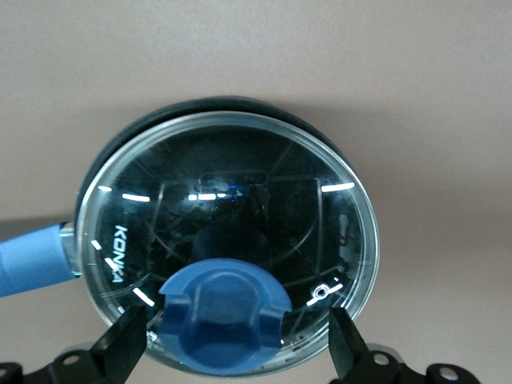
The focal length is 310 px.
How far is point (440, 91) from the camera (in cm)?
23.4
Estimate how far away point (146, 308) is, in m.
0.180
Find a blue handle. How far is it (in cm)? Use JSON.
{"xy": [31, 259], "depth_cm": 17.9}
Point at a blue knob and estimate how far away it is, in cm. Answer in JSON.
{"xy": [225, 316], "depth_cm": 14.0}
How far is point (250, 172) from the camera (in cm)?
16.3
